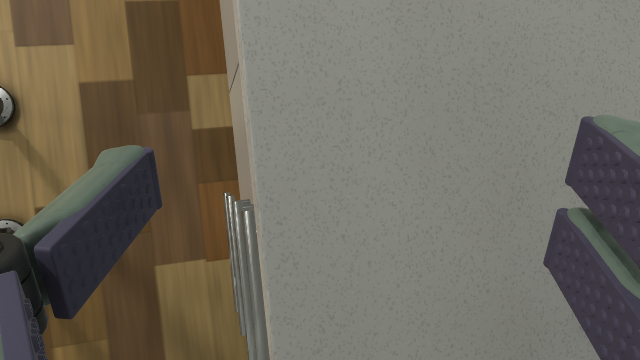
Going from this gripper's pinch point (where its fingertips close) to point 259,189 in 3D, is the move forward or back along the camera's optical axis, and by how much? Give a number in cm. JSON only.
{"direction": "forward", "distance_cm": 18.2}

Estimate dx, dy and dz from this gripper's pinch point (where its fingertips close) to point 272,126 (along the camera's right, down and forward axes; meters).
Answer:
(-0.039, -0.038, 0.184)

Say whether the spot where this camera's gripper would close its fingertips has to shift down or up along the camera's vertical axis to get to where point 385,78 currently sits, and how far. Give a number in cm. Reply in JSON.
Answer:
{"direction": "up", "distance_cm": 7.2}

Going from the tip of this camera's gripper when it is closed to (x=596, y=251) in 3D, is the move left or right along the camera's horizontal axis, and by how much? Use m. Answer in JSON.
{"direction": "right", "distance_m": 0.055}

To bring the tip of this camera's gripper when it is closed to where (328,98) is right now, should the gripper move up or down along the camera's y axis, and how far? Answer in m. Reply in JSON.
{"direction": "up", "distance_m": 0.057}

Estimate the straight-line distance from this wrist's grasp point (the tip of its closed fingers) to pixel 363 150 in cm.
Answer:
20.0

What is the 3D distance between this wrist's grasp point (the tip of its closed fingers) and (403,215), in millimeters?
212

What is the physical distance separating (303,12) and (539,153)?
7.74 inches

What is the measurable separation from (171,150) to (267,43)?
0.917 meters

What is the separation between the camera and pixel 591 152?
11.5 cm

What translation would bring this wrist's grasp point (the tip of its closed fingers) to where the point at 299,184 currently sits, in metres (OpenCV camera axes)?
(-0.022, -0.001, 0.188)

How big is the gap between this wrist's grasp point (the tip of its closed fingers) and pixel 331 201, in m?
0.194

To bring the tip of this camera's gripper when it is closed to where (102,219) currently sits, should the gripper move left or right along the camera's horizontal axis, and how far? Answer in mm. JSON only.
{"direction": "left", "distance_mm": 57}

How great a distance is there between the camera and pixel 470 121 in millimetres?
346

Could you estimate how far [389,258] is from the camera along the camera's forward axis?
1.094ft

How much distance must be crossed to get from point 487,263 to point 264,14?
0.750 feet

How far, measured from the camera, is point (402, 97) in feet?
1.096

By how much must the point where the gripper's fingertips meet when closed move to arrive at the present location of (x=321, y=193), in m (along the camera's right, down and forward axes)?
(-0.008, 0.005, 0.192)

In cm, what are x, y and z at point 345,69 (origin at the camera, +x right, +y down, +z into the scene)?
(1.7, -7.3, 32.5)

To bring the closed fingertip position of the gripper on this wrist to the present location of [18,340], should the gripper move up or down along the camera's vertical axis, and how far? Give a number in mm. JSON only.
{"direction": "down", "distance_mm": 20}
